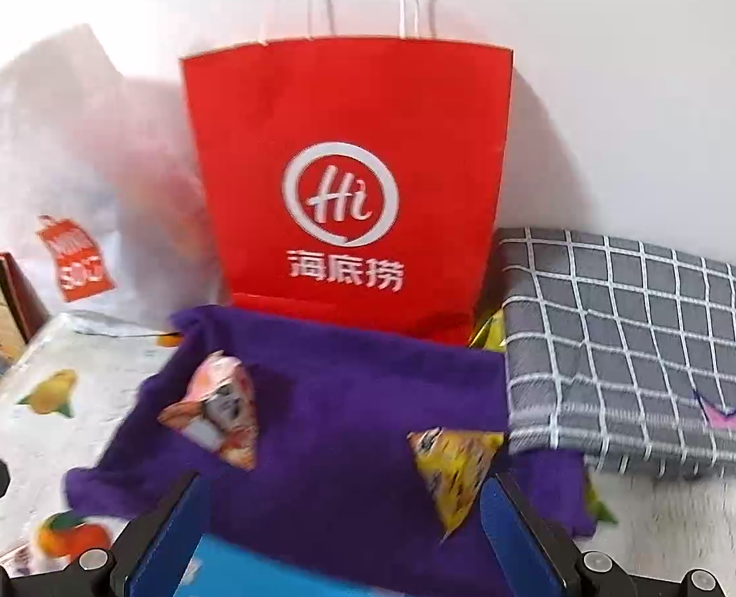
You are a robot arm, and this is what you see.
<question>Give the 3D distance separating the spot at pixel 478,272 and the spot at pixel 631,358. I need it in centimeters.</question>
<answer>15.9 cm</answer>
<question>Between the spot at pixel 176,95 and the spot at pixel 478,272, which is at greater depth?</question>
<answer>the spot at pixel 176,95</answer>
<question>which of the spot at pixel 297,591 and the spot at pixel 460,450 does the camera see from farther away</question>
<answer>the spot at pixel 460,450</answer>
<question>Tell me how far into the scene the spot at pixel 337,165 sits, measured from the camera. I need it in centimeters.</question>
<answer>27.8 cm</answer>
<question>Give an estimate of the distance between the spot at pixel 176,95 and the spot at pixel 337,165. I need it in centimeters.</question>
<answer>23.4 cm</answer>
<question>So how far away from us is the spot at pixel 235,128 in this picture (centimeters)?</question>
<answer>27.1 cm</answer>
